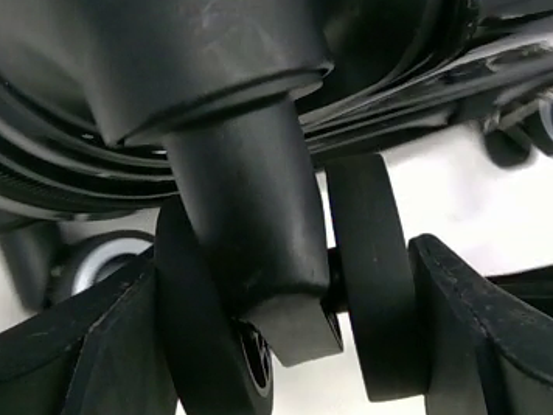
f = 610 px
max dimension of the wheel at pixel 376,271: 5 centimeters
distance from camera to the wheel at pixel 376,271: 12 centimeters
